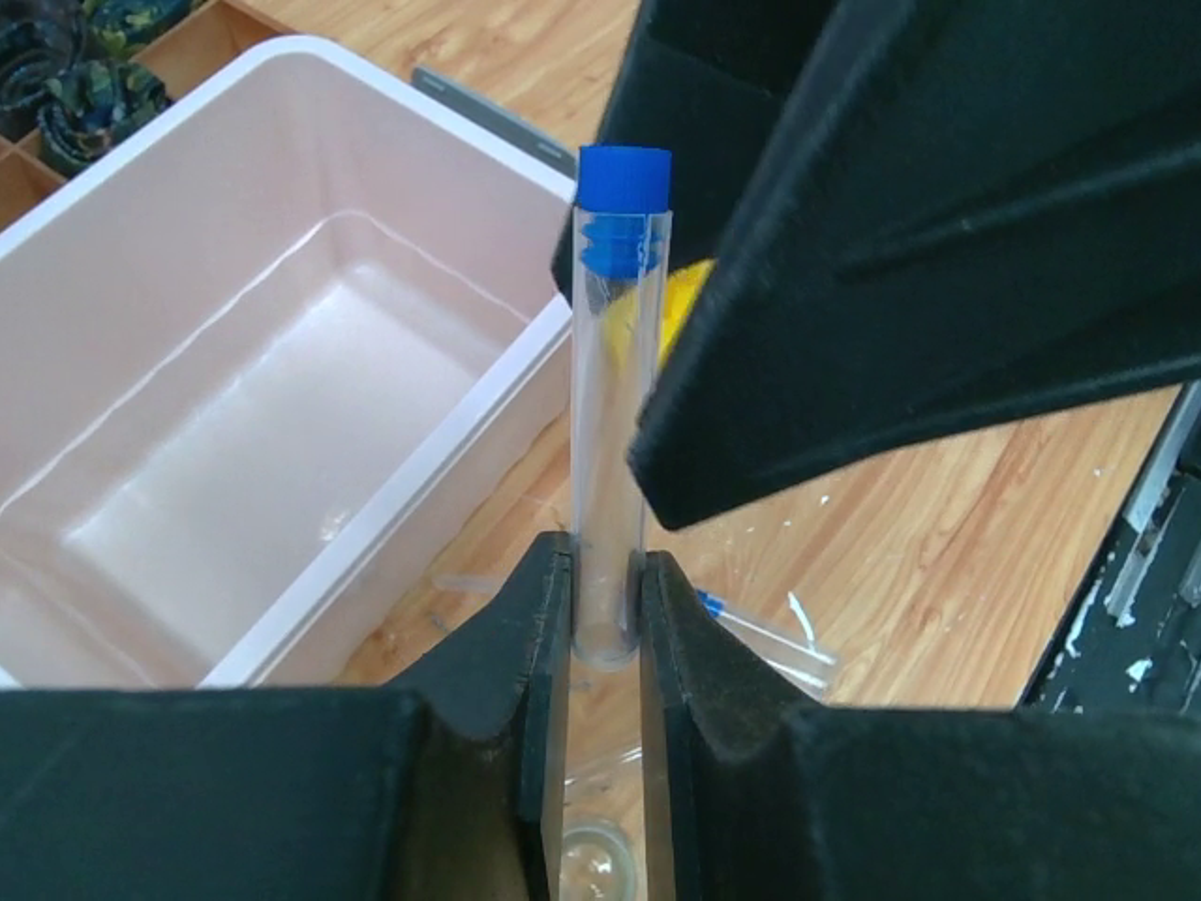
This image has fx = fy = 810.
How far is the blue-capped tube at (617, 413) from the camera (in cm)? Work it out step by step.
Actual span ≈ 7.9 cm
Edges: (612, 669), (623, 147)
Span in pixels = √((623 − 612)² + (669 − 147)²) = 522 px
Depth = focal length × actual span ÷ span in pixels = 810 × 7.9 ÷ 522 = 12.3 cm
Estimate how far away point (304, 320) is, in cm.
48.3
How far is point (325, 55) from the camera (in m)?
0.378
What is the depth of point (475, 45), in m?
0.595
